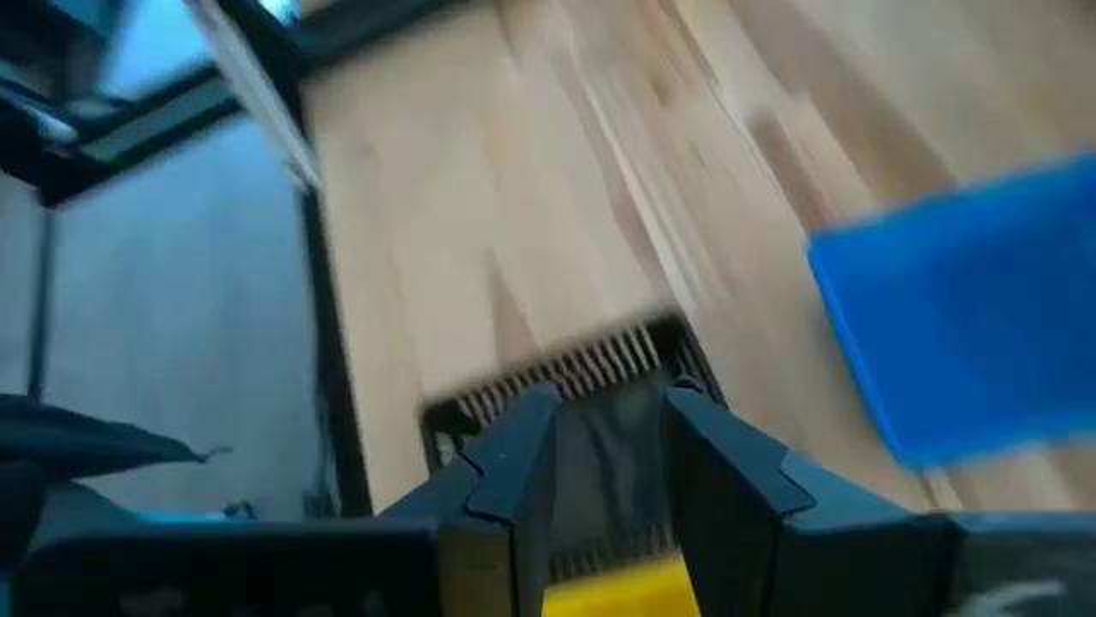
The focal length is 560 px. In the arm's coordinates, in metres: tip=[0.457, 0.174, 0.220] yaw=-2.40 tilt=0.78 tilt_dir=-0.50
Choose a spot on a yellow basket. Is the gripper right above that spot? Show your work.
Yellow basket: pixel (644, 590)
Spot straight below the gripper: (699, 483)
Error right in the image ≈ -0.025 m
Error up in the image ≈ -0.049 m
Image right, in the arm's axes = (cos(yaw), sin(yaw)) = (cos(-2.40), sin(-2.40)) = (-0.737, -0.675)
Image up, in the arm's axes = (-sin(yaw), cos(yaw)) = (0.675, -0.737)
Move = error right × image right + error up × image up = -0.025 × (-0.737, -0.675) + (-0.049) × (0.675, -0.737) = (-0.015, 0.053) m
Goal = tip + move = (0.457, 0.174) + (-0.015, 0.053) = (0.442, 0.227) m
Length of the move = √((-0.015)² + 0.053²) = 0.055 m
Lined up (within 0.02 m)? 0.055 ≥ 0.02, so no
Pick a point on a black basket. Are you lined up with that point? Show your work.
Black basket: pixel (610, 371)
Spot straight below the gripper: (699, 483)
Error right in the image ≈ -0.046 m
Error up in the image ≈ 0.065 m
Image right, in the arm's axes = (cos(yaw), sin(yaw)) = (cos(-2.40), sin(-2.40)) = (-0.737, -0.675)
Image up, in the arm's axes = (-sin(yaw), cos(yaw)) = (0.675, -0.737)
Move = error right × image right + error up × image up = -0.046 × (-0.737, -0.675) + 0.065 × (0.675, -0.737) = (0.078, -0.017) m
Goal = tip + move = (0.457, 0.174) + (0.078, -0.017) = (0.535, 0.157) m
Length of the move = √(0.078² + (-0.017)²) = 0.080 m
Lined up (within 0.02 m)? 0.080 ≥ 0.02, so no
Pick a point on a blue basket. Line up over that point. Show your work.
Blue basket: pixel (956, 281)
Spot straight below the gripper: (699, 483)
Error right in the image ≈ 0.146 m
Error up in the image ≈ 0.102 m
Image right, in the arm's axes = (cos(yaw), sin(yaw)) = (cos(-2.40), sin(-2.40)) = (-0.737, -0.675)
Image up, in the arm's axes = (-sin(yaw), cos(yaw)) = (0.675, -0.737)
Move = error right × image right + error up × image up = 0.146 × (-0.737, -0.675) + 0.102 × (0.675, -0.737) = (-0.039, -0.174) m
Goal = tip + move = (0.457, 0.174) + (-0.039, -0.174) = (0.418, 0.000) m
Length of the move = √((-0.039)² + (-0.174)²) = 0.178 m
Lined up before the move (within 0.02 m)? 0.178 ≥ 0.02, so no
